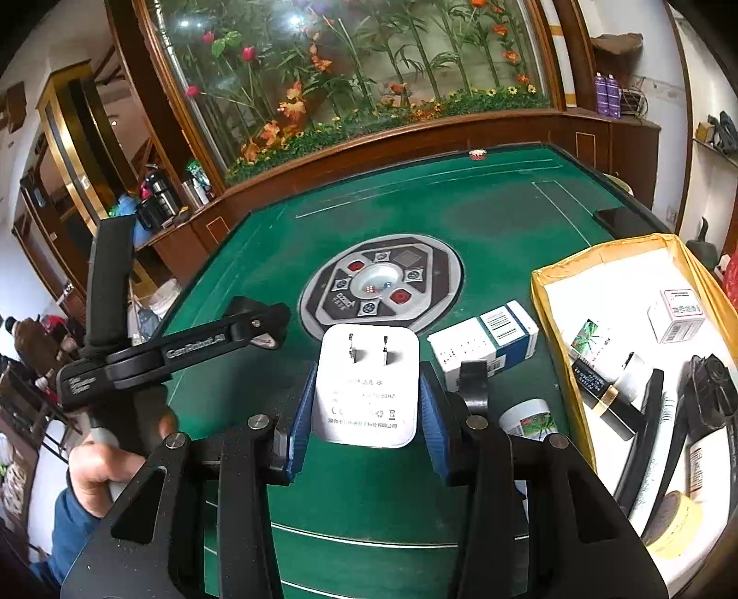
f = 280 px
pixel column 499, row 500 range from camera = 46 millimeters
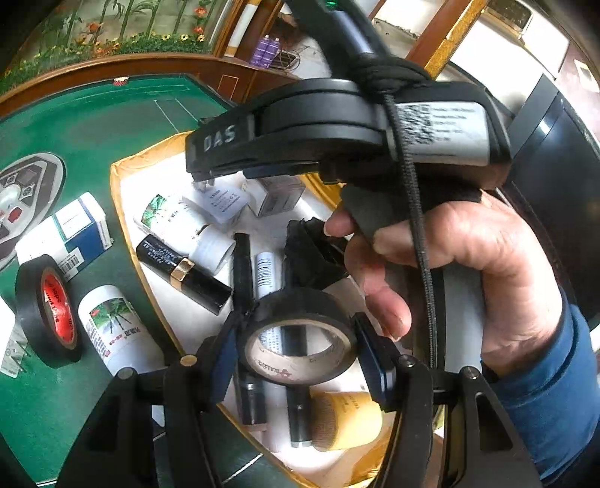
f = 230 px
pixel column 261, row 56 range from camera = 976 millimeters
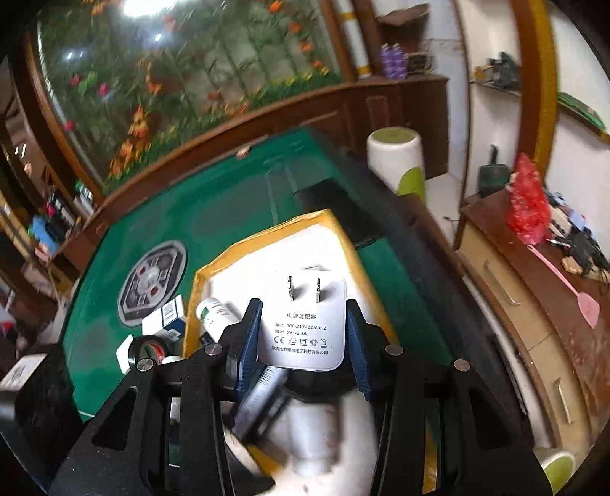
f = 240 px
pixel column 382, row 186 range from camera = 343 millimeters
